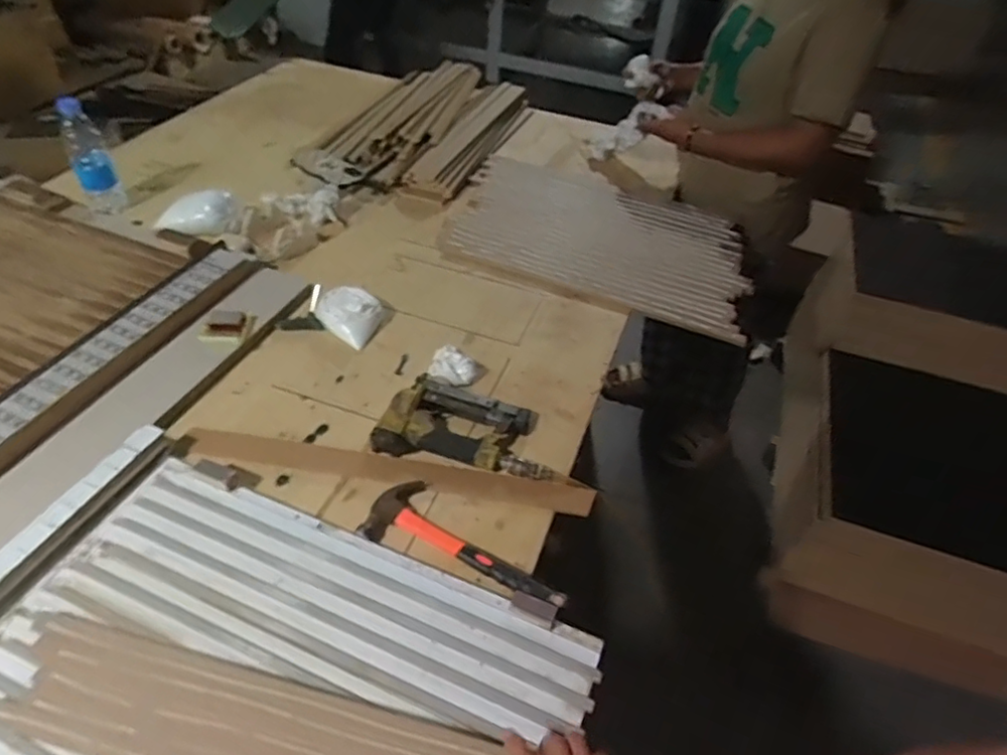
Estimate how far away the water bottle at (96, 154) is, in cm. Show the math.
Edge pixels: (62, 96), (112, 213)
Actual span ≈ 23.7 cm
Span in the image = √((112 - 62)² + (213 - 96)²) = 127 px
Focal length ≈ 630 px
Depth = focal length · actual span / span in the image = 630 · 23.7 / 127 = 117.6 cm
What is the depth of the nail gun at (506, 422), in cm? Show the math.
Edge pixels: (369, 442), (555, 473)
Actual span ≈ 26.9 cm
Span in the image = √((555 - 369)² + (473 - 442)²) = 189 px
Depth = focal length · actual span / span in the image = 630 · 26.9 / 189 = 89.7 cm
